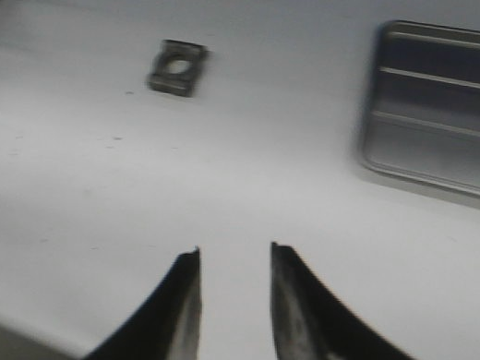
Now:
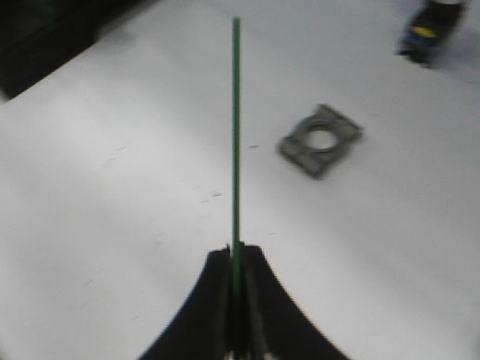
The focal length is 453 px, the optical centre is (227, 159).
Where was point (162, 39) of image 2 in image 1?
[10, 42]
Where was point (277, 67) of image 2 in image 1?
[119, 27]
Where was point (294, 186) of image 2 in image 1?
[172, 108]
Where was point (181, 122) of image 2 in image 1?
[60, 100]
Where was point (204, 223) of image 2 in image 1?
[116, 164]
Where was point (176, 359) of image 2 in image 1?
on the gripper
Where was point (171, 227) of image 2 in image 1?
[91, 178]
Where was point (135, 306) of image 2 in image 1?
[90, 244]
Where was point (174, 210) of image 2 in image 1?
[87, 165]
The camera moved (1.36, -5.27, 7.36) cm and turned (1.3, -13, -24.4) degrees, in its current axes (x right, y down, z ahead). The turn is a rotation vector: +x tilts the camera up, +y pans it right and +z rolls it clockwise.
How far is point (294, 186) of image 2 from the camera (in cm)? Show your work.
In image 1: (172, 108)
Lens distortion: small
With the camera's turn undone = (172, 108) rotated by (-1.3, 13, 24.4) degrees = (296, 121)
Disparity in y = 121 − 186 = -65 px
Pixels from centre = 121 − 159 = -38 px
Depth = (focal length × move down − pixels from centre × move ahead) / disparity = (453 × (-5.27) − (-38) × 7.36) / (-65) = (-2387.31 − (-279.68)) / (-65) = -2107.63 / (-65) = 32.4 cm
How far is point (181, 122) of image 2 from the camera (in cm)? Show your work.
In image 1: (60, 100)
Lens distortion: small
With the camera's turn undone = (60, 100) rotated by (-1.3, 13, 24.4) degrees = (201, 73)
Disparity in y = 73 − 122 = -49 px
Pixels from centre = 73 − 159 = -86 px
Depth = (focal length × move down − pixels from centre × move ahead) / disparity = (453 × (-5.27) − (-86) × 7.36) / (-49) = (-2387.31 − (-632.96)) / (-49) = -1754.35 / (-49) = 35.8 cm
